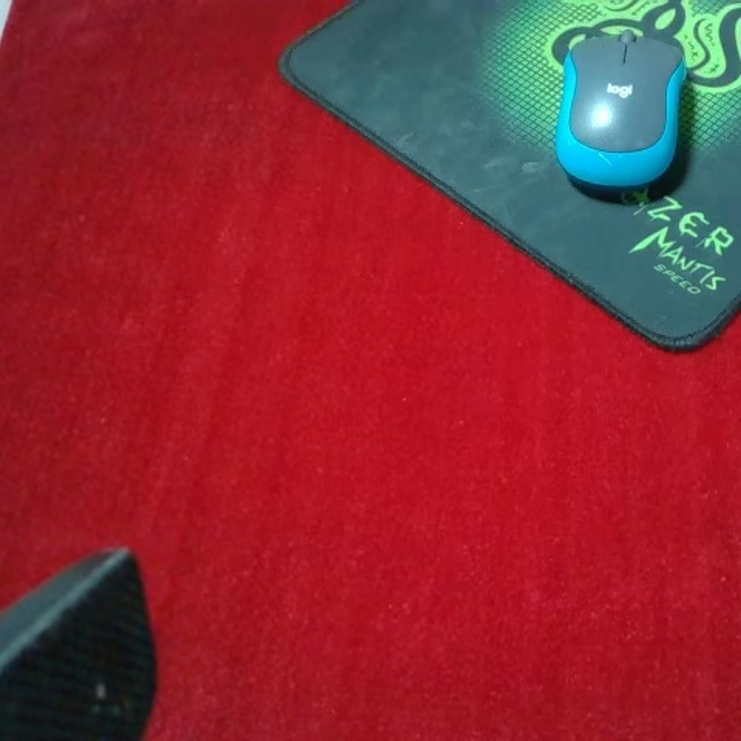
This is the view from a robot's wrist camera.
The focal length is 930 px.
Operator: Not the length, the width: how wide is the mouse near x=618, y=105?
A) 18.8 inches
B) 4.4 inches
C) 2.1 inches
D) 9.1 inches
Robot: C
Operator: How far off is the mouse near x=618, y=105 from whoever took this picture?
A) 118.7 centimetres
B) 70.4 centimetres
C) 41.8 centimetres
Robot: C
